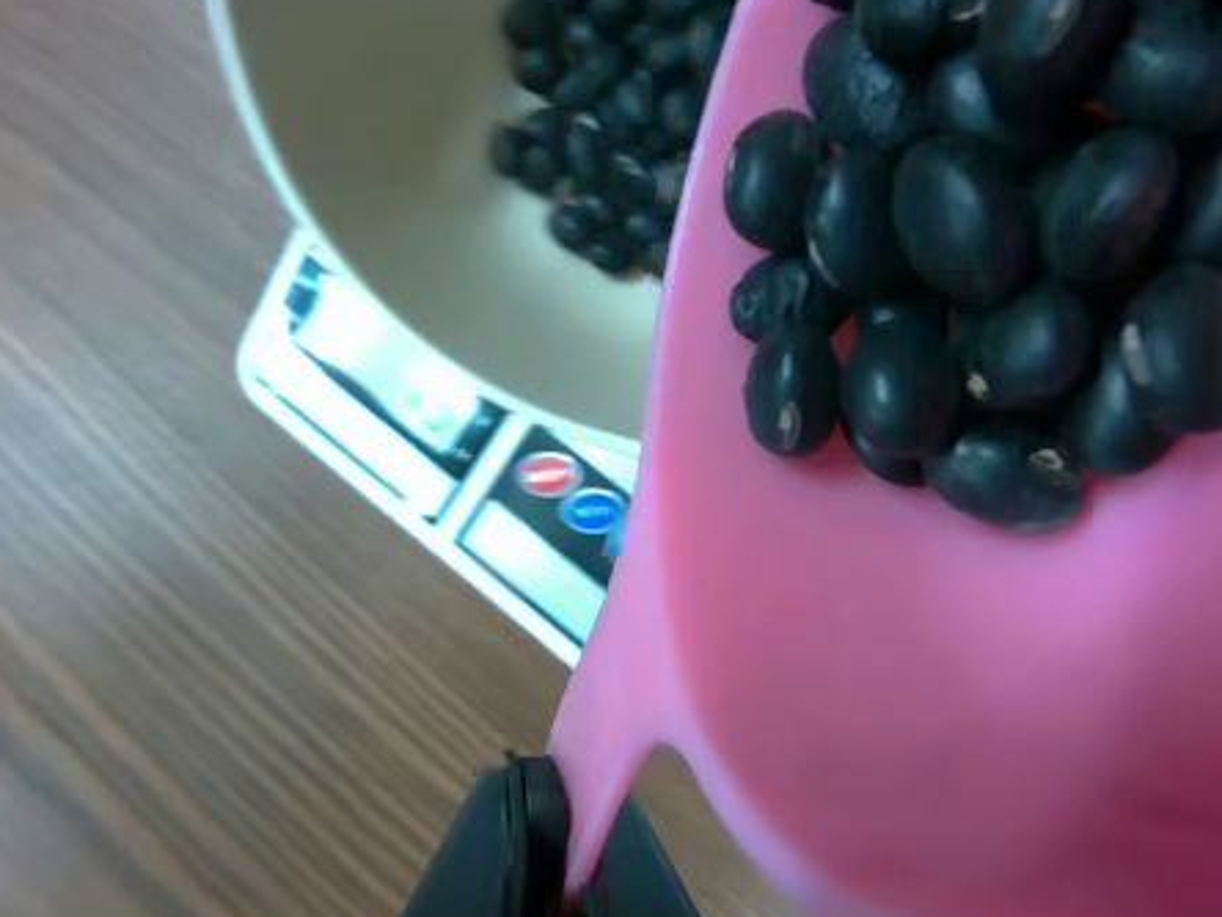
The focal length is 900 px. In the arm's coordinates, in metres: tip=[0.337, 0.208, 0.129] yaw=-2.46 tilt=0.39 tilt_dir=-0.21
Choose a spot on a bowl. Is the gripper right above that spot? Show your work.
Bowl: pixel (364, 64)
Where the gripper would land: (695, 548)
Offset right in the picture ~ -0.052 m
Offset up in the picture ~ 0.100 m
Picture right, in the arm's axes = (cos(yaw), sin(yaw)) = (cos(-2.46), sin(-2.46)) = (-0.777, -0.630)
Picture up, in the arm's axes = (-sin(yaw), cos(yaw)) = (0.630, -0.777)
Move = offset right * picture right + offset up * picture up = -0.052 * (-0.777, -0.630) + 0.100 * (0.630, -0.777) = (0.103, -0.045) m
Goal = tip + move = (0.337, 0.208) + (0.103, -0.045) = (0.440, 0.163) m
Distance to move = sqrt(0.103**2 + (-0.045)**2) = 0.112 m
Lined up (within 0.02 m)? 0.112 >= 0.02, so no
